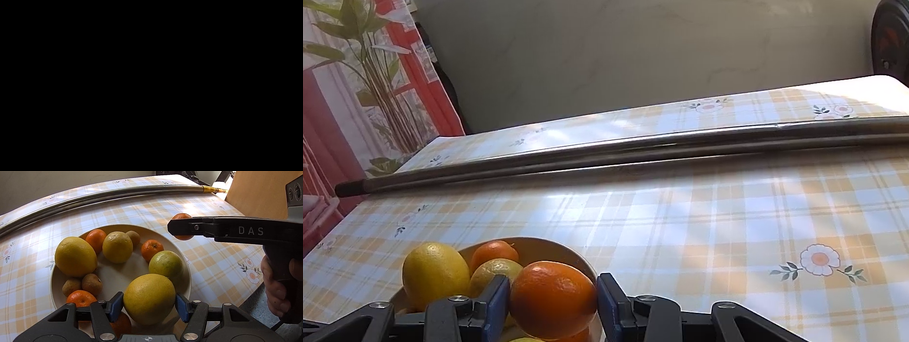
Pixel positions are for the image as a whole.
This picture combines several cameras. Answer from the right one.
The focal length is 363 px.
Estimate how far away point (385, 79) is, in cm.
98.4
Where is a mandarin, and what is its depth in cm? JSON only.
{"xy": [553, 298], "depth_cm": 12.5}
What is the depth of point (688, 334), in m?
0.087
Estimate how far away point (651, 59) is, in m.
1.397
